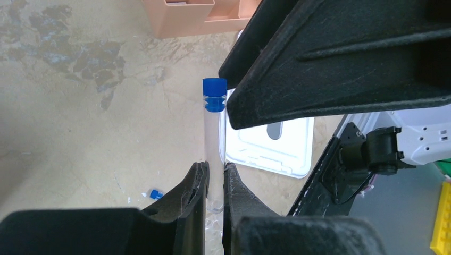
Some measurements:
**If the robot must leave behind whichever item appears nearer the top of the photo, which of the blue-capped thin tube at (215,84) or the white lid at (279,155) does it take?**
the white lid

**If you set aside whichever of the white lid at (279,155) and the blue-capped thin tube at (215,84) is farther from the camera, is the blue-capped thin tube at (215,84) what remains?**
yes

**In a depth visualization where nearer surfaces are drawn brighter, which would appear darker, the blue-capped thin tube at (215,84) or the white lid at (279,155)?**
the white lid

